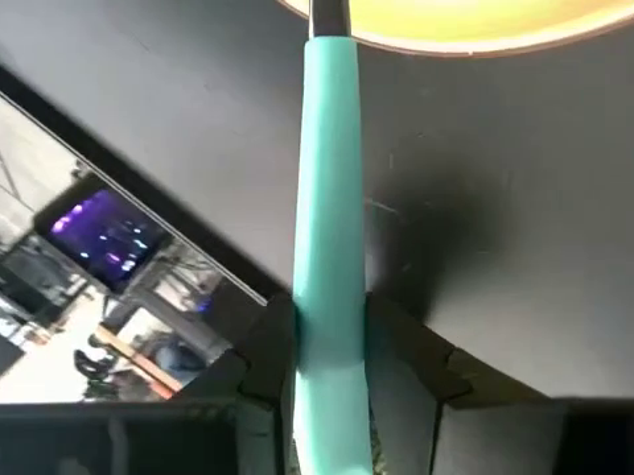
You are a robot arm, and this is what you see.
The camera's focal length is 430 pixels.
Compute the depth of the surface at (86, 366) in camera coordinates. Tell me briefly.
I'd say 2328 mm.
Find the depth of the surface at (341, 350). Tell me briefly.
I'd say 95 mm.
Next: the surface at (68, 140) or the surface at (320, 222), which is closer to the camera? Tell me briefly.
I'd say the surface at (320, 222).
